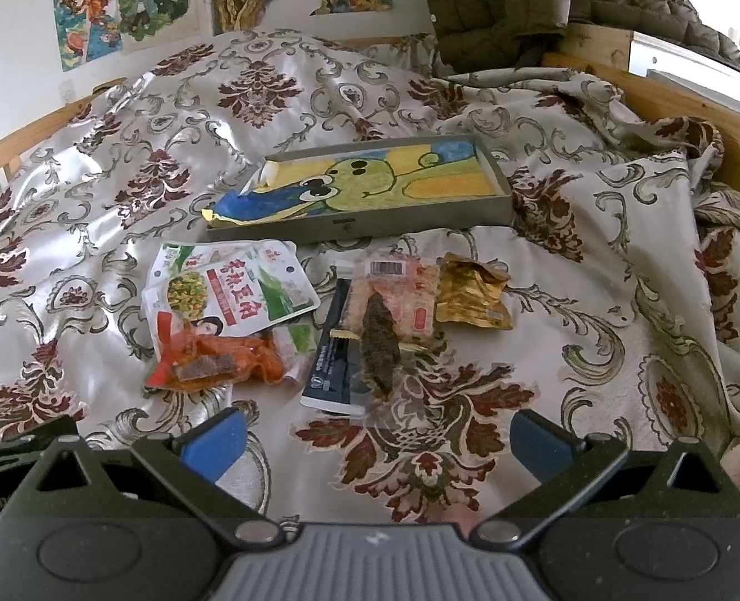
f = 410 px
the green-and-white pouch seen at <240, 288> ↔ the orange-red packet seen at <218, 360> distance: 89 millimeters
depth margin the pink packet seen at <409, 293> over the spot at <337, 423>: 78 millimeters
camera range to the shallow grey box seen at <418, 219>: 437 millimeters
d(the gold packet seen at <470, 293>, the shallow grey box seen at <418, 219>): 122 millimeters
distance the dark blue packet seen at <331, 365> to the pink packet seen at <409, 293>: 89 millimeters
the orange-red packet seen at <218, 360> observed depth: 306 millimeters
